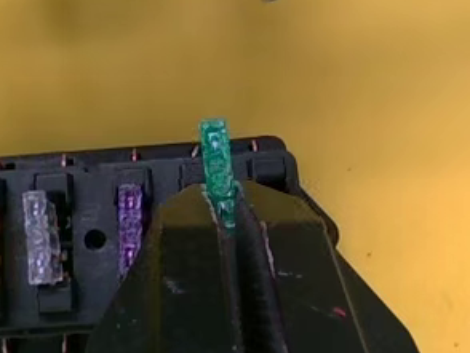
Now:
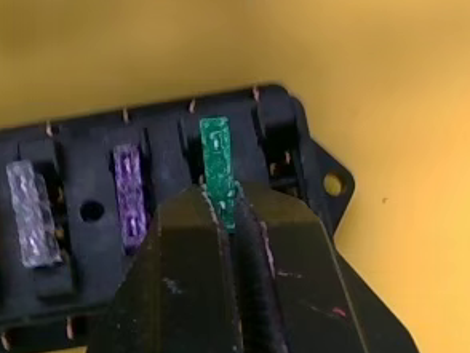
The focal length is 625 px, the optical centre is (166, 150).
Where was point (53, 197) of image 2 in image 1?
[62, 224]
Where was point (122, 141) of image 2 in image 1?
[127, 180]
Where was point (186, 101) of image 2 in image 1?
[190, 145]
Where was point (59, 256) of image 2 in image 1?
[62, 277]
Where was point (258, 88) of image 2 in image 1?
[257, 140]
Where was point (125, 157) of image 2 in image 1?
[129, 195]
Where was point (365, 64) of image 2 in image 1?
[362, 126]
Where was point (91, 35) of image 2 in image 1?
[112, 77]
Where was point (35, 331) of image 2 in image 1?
[34, 344]
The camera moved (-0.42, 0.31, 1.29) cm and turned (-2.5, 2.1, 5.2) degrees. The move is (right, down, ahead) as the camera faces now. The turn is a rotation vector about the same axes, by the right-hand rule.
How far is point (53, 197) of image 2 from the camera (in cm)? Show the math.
In image 1: (62, 224)
Lens distortion: small
Corrected for the turn = (62, 224) rotated by (2.5, -2.1, -5.2) degrees = (45, 207)
Disparity in y = 207 - 197 = 10 px
Pixels from centre = 207 - 150 = 57 px
Depth = (focal length * move down - pixels from centre * move ahead) / disparity = (625 * 0.31 - 57 * 1.29) / 10 = (193.75 - 73.53) / 10 = 120.22 / 10 = 12.0 cm
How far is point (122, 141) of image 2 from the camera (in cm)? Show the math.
In image 1: (127, 180)
Lens distortion: small
Corrected for the turn = (127, 180) rotated by (2.5, -2.1, -5.2) degrees = (106, 157)
Disparity in x = 106 - 122 = -16 px
Pixels from centre = 106 - 166 = -60 px
Depth = (focal length * move right - pixels from centre * move ahead) / disparity = (625 * (-0.42) - (-60) * 1.29) / (-16) = (-262.5 - (-77.4)) / (-16) = -185.1 / (-16) = 11.6 cm
